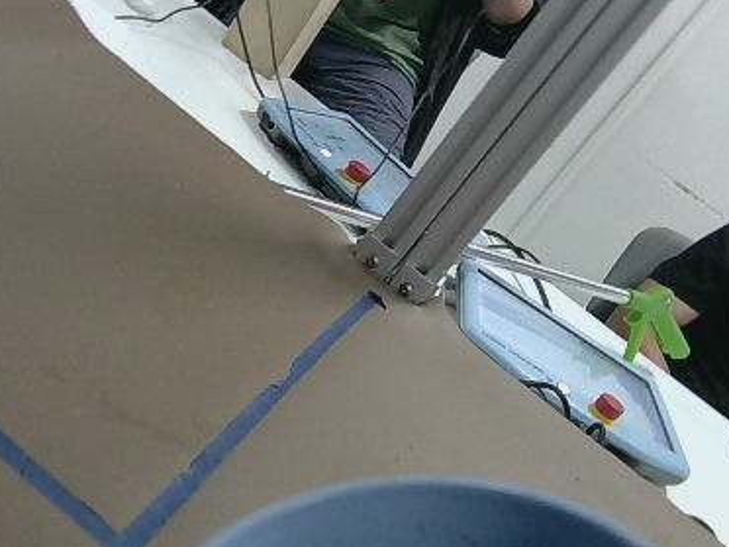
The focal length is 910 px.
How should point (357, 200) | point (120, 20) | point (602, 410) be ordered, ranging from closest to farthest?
point (602, 410), point (357, 200), point (120, 20)

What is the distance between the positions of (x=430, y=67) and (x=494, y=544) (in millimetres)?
1536

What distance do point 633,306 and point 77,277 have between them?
90.4 cm

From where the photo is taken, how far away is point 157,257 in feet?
1.668

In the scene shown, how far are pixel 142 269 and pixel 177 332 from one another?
0.049m

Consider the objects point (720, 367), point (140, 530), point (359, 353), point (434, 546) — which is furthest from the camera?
point (720, 367)

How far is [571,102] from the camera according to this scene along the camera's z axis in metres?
0.604

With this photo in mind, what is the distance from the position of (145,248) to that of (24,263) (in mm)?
91

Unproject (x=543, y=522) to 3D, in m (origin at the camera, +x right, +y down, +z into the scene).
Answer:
(0.029, 0.040, 0.146)

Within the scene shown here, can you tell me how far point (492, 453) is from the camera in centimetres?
56.8

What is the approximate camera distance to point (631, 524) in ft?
1.998

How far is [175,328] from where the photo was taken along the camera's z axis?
46.3 centimetres

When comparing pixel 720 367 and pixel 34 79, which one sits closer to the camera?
pixel 34 79

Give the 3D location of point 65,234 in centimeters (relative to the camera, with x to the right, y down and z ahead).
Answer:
(-15.7, -2.1, 47.2)

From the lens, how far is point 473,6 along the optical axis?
5.353 ft

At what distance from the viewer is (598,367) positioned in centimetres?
108.4

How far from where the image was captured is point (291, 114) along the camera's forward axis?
1.140 metres

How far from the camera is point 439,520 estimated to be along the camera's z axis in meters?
0.149

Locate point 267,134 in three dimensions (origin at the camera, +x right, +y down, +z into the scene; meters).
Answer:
(-0.120, -0.172, 1.117)

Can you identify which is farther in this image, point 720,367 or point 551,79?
point 720,367

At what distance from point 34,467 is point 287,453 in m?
0.135

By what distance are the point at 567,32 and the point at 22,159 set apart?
0.348 metres

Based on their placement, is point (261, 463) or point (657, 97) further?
point (657, 97)
